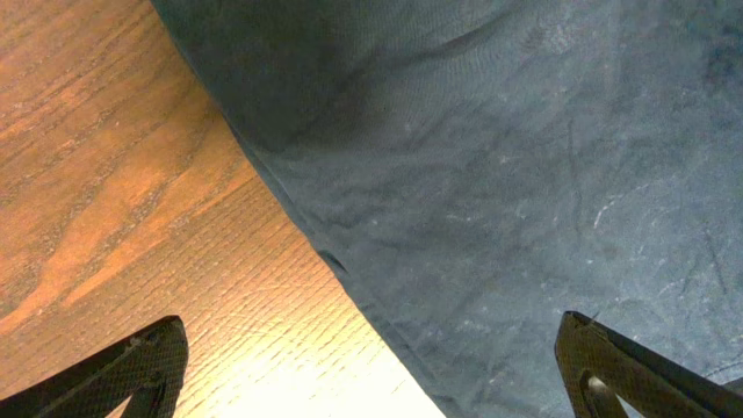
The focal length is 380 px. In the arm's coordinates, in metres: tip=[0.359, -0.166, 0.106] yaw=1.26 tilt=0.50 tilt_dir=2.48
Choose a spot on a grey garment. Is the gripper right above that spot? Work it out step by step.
Grey garment: at (491, 143)
Where the gripper would land: (329, 279)
Gap right in the picture: about 0.088 m
Gap up in the picture: about 0.076 m
Picture right, in the arm's axes = (cos(yaw), sin(yaw)) = (cos(1.26), sin(1.26)) = (0.306, 0.952)
Picture up, in the arm's axes = (-sin(yaw), cos(yaw)) = (-0.952, 0.306)
Move = gap right * picture right + gap up * picture up = 0.088 * (0.306, 0.952) + 0.076 * (-0.952, 0.306) = (-0.045, 0.107) m
Goal = tip + move = (0.359, -0.166) + (-0.045, 0.107) = (0.314, -0.059) m
Length of the move = sqrt((-0.045)^2 + 0.107^2) = 0.116 m
Lined up (within 0.02 m)? 0.116 >= 0.02, so no
